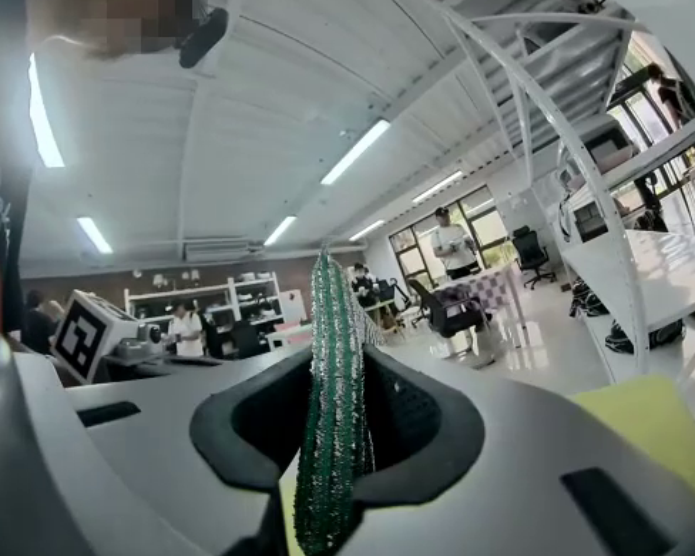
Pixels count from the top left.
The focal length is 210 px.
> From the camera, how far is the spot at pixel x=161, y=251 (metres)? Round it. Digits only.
3.5
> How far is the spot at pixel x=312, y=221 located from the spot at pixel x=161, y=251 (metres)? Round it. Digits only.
3.4
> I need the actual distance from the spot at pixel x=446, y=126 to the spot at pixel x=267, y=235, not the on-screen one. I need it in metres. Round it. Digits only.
4.3
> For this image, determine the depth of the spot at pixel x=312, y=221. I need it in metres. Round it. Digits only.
4.9
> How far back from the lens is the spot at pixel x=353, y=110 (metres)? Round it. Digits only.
2.0
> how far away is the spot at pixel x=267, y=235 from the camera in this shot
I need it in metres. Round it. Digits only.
4.7
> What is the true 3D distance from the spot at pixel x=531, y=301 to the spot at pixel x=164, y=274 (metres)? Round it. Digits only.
6.4
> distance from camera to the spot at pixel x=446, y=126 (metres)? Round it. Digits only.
2.7
